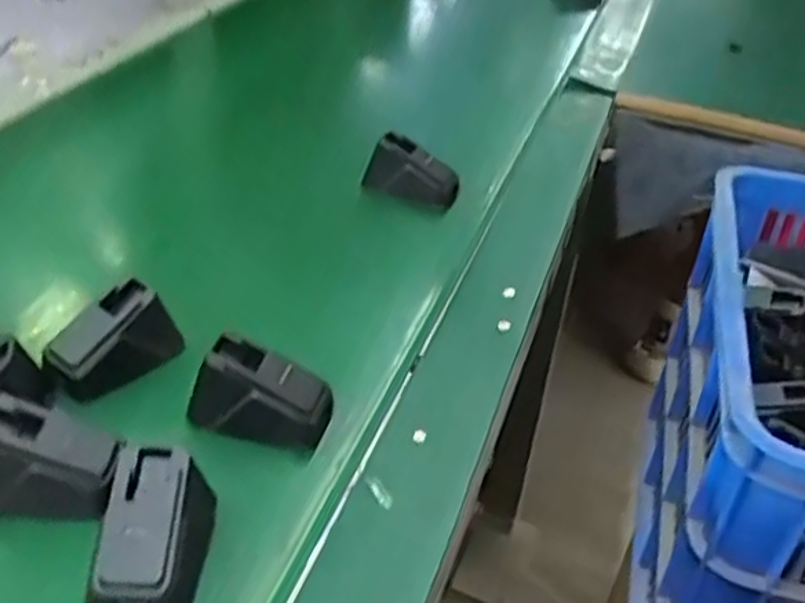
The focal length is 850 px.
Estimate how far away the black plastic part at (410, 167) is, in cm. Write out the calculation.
Edge pixels: (370, 158), (459, 186)
Actual size ~ 6.9 cm
Apparent size = sqrt((459 - 370)**2 + (186 - 158)**2) = 93 px
Depth = focal length * actual size / apparent size = 850 * 6.9 / 93 = 63.1 cm
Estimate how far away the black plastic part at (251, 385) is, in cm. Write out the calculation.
Edge pixels: (197, 375), (330, 417)
Actual size ~ 7.0 cm
Apparent size = sqrt((330 - 197)**2 + (417 - 375)**2) = 139 px
Depth = focal length * actual size / apparent size = 850 * 7.0 / 139 = 42.8 cm
